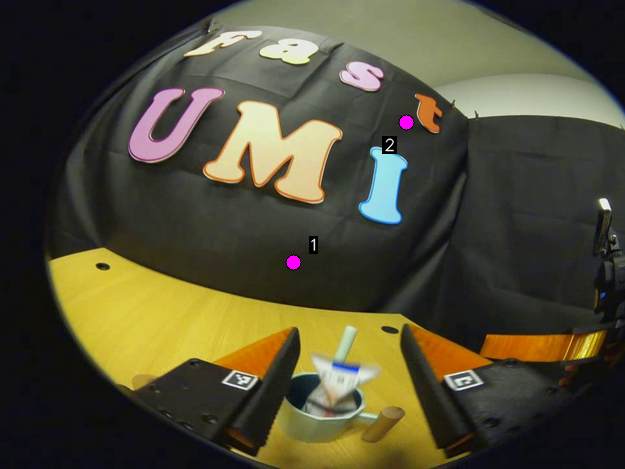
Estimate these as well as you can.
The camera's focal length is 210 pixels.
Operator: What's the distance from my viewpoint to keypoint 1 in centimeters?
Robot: 59.4 centimeters
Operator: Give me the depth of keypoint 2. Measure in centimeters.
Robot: 64.8 centimeters
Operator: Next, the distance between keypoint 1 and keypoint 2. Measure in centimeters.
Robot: 72.4 centimeters
